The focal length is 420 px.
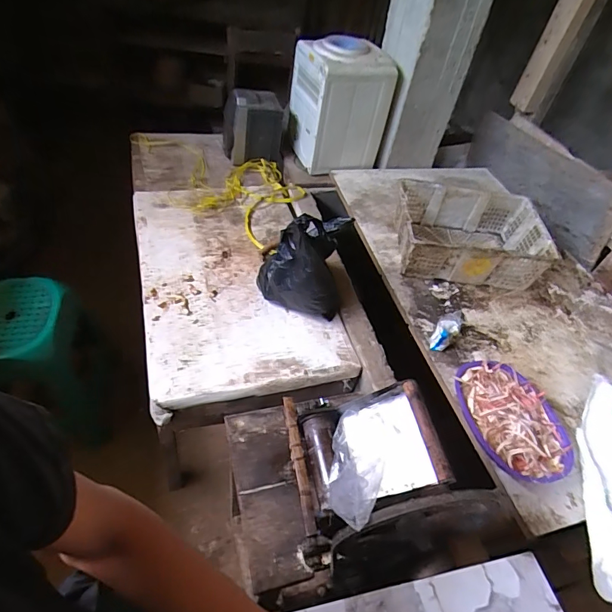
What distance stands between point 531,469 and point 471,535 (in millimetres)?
196

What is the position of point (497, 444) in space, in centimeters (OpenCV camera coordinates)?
(41.5, 30.1, 91.3)

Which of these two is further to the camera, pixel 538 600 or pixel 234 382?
pixel 234 382

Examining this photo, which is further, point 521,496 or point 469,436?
point 469,436

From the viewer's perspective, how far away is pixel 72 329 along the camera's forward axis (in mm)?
1534

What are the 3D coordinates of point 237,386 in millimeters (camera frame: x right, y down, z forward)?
(-171, 200, 1050)

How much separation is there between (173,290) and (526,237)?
1185mm

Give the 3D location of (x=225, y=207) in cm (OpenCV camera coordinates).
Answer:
(-30.0, -36.7, 156.3)

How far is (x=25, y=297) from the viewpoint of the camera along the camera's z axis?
1200 mm

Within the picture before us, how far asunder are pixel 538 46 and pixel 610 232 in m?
0.804

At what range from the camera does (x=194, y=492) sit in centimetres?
143.3

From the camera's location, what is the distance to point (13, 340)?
3.736ft

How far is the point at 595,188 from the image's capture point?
144.2cm

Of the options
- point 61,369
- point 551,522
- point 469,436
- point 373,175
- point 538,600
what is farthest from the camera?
point 373,175

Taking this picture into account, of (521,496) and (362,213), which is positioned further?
(362,213)

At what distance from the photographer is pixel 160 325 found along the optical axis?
1.143 m

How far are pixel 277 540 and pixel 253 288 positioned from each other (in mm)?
703

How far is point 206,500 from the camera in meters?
1.420

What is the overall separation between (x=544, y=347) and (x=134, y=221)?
1373 mm

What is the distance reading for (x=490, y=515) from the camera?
3.024 ft

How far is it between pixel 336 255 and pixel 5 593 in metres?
1.249

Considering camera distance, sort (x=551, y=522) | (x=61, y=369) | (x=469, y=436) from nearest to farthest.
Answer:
(x=551, y=522) < (x=469, y=436) < (x=61, y=369)

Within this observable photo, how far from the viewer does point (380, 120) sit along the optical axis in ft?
5.360
